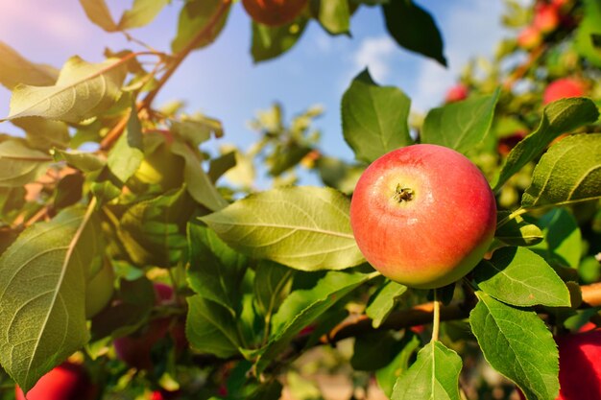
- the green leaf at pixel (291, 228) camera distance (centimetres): 38.1
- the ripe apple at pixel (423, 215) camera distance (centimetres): 32.2
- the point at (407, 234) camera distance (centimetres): 32.5
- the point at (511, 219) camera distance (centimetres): 34.8
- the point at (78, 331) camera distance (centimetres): 39.1
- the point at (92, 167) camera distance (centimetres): 43.4
